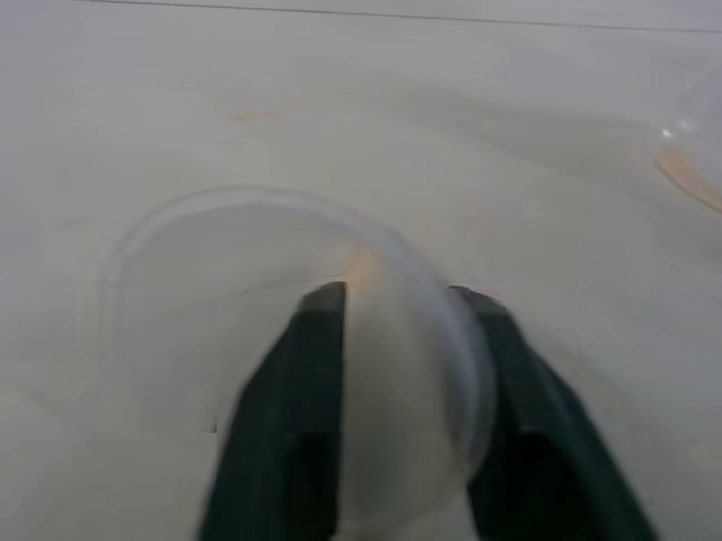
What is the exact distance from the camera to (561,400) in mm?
64

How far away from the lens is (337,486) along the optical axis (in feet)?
0.212

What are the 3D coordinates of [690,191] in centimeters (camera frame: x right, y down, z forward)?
(12.3, -3.0, 16.4)

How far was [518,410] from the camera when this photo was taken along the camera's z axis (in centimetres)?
6.2

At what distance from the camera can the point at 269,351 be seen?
0.236ft

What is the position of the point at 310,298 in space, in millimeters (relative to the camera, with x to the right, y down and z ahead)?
(-9, 5, 79)

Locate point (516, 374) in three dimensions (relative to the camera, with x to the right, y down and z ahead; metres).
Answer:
(0.023, 0.015, 0.066)

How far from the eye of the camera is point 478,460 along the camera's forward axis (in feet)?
0.226

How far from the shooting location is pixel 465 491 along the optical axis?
0.069 meters

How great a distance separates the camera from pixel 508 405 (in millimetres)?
63

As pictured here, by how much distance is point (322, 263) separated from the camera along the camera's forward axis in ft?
0.337

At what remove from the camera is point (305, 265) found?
10.1 cm
